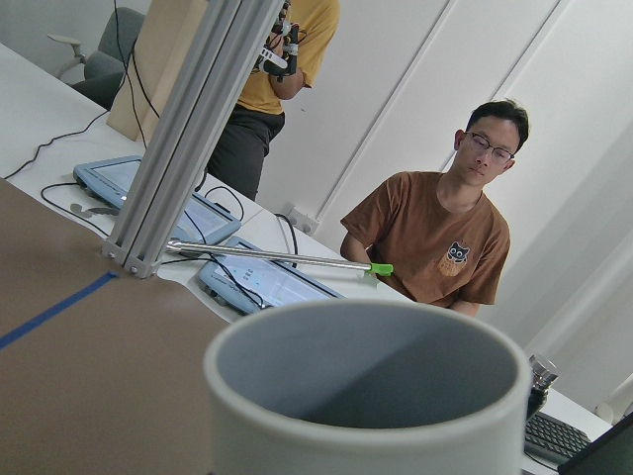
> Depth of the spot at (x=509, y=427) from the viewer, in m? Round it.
About 0.10 meters
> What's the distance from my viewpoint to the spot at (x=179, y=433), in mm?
About 422 millimeters
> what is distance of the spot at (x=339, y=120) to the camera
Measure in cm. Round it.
About 239 centimeters
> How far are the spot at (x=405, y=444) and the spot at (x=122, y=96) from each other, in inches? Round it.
About 50 inches
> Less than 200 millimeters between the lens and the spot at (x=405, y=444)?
Yes
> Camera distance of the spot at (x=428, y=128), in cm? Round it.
About 232 centimeters
